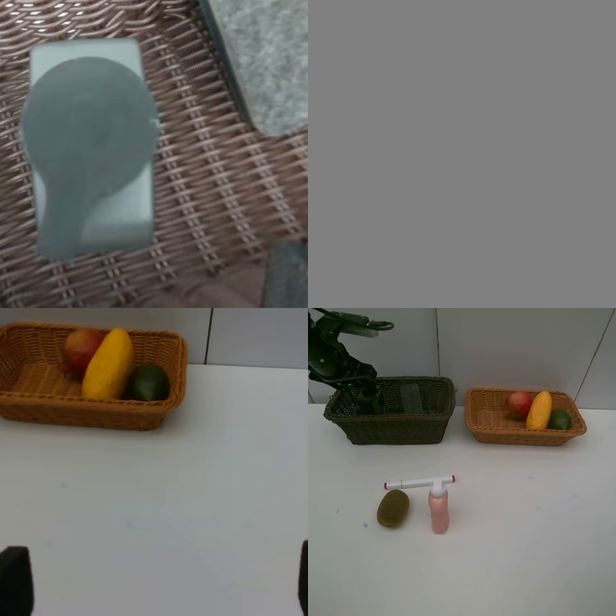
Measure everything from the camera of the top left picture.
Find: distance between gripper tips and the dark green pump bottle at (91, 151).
~2.6 centimetres
